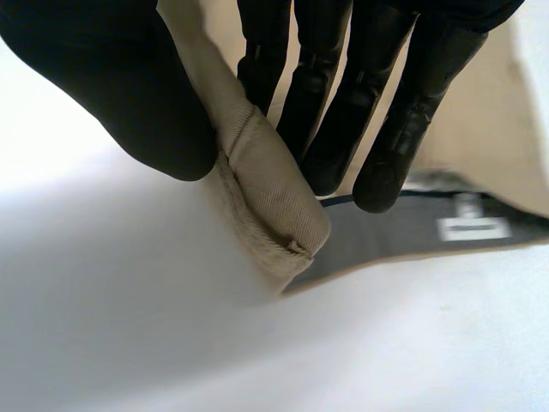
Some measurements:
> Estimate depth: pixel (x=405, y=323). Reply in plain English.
Maybe 21.7 cm.
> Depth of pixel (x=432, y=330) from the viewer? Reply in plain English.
Depth: 22.4 cm.
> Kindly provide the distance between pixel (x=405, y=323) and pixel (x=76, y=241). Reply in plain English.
Straight line: 20.0 cm.
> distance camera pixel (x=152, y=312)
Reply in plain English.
It's about 17.0 cm away.
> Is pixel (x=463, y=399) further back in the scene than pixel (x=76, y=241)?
yes
